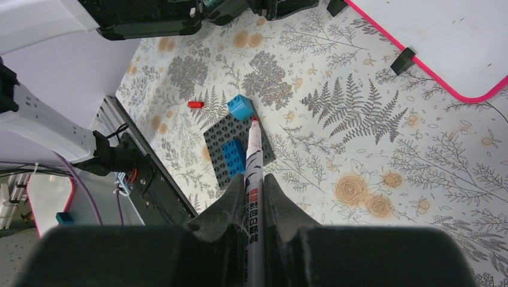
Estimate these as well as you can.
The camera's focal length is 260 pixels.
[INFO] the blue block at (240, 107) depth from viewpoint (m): 0.458
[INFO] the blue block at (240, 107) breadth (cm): 3.9
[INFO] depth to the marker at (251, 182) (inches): 4.8
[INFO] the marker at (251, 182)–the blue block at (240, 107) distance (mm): 347
